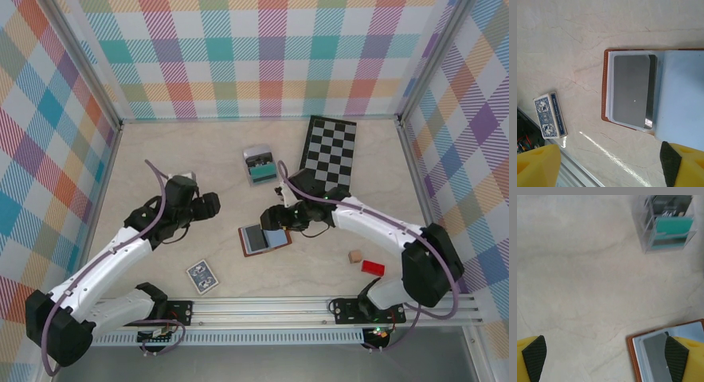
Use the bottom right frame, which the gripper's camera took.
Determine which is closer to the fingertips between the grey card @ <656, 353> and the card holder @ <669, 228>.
grey card
